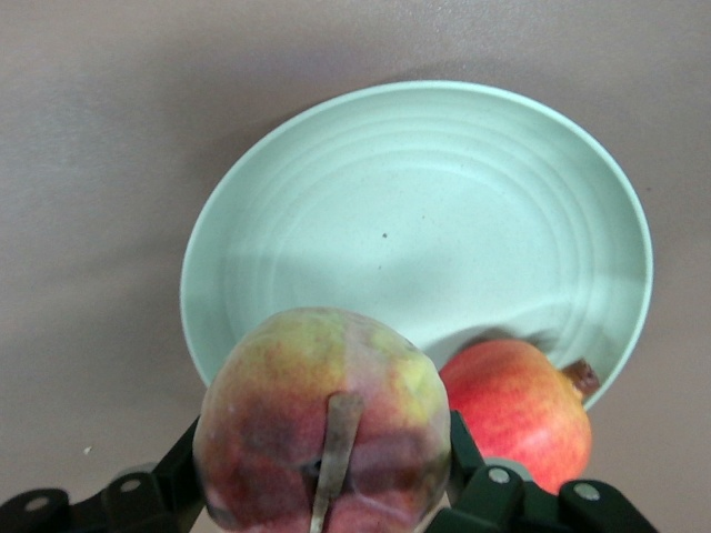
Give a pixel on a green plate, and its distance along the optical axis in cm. x=444, y=223, 21cm
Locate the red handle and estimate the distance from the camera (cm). I can't find the red handle in this picture.
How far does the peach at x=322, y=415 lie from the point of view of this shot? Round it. Close to 11cm.
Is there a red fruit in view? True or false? true
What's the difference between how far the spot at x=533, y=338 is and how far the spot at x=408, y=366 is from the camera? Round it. Roughly 12cm.
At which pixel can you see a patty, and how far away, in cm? I don't see any patty in this image.
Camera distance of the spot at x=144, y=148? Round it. 20cm or so.
